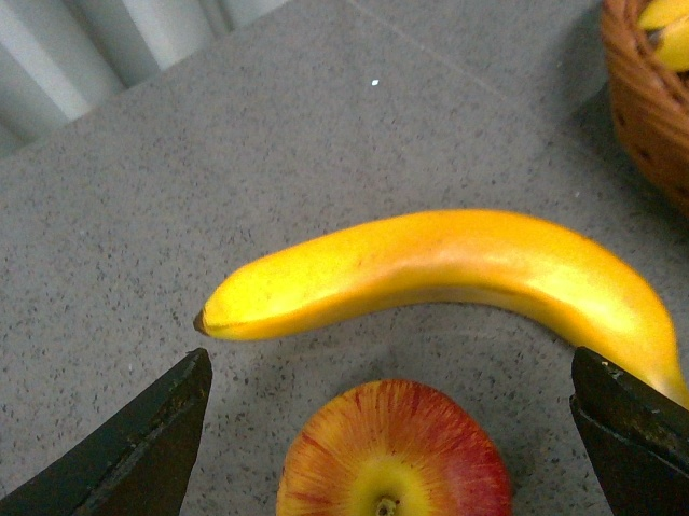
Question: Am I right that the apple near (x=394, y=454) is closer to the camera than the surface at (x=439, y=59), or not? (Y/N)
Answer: Y

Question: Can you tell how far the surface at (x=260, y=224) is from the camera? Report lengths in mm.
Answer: Somewhere near 231 mm.

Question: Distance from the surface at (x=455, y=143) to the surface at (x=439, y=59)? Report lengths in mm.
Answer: Roughly 76 mm in a straight line.

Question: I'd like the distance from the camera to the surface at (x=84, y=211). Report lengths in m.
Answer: It's about 0.254 m away.

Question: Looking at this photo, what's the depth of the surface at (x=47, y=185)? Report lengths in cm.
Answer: Estimated at 27.1 cm.

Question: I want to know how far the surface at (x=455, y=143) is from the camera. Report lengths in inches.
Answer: Somewhere near 9.5 in.

